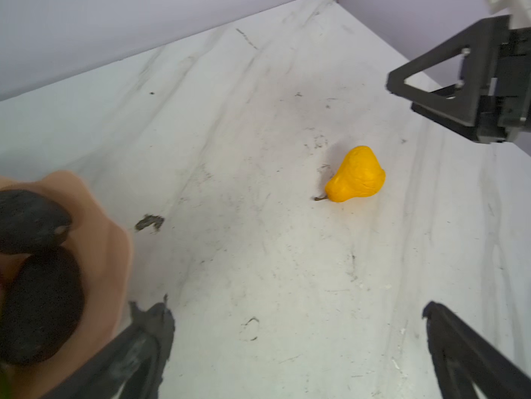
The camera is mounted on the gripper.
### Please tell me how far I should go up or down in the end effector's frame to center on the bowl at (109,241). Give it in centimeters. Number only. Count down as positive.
8.6

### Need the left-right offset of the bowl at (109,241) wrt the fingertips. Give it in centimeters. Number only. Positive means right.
-19.8

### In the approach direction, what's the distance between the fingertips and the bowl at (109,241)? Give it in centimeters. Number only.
14.1

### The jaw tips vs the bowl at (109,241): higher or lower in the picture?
lower

